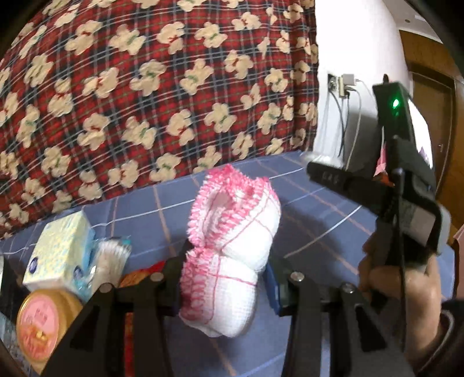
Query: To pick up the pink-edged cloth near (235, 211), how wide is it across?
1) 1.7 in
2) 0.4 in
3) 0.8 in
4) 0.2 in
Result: 1
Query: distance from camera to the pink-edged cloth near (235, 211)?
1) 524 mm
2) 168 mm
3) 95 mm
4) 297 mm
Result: 3
